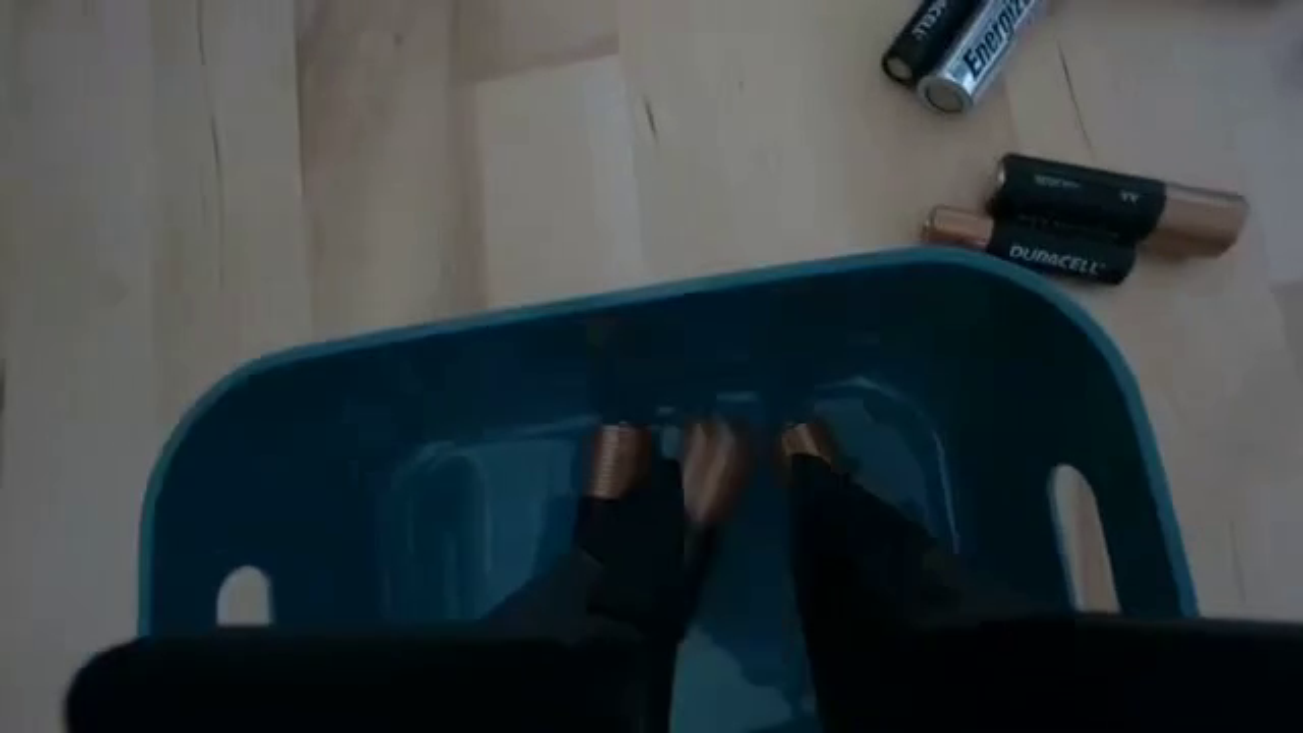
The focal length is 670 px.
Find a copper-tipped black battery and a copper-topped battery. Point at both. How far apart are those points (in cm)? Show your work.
Copper-tipped black battery: pixel (1183, 220), depth: about 14.2 cm
Copper-topped battery: pixel (717, 457), depth: about 14.4 cm
Difference in the image plane: about 11.3 cm
Depth difference = 14.4 - 14.2 = 0.2 cm
Distance = sqrt(difference in the image plane^2 + depth difference^2) = sqrt(11.3^2 + 0.2^2) = 11.3 cm
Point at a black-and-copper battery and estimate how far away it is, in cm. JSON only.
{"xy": [925, 39], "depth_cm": 15.6}
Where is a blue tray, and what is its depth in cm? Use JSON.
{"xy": [369, 471], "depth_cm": 15.3}
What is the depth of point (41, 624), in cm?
17.7
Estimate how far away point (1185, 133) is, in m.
0.15
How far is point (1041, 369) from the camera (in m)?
0.11
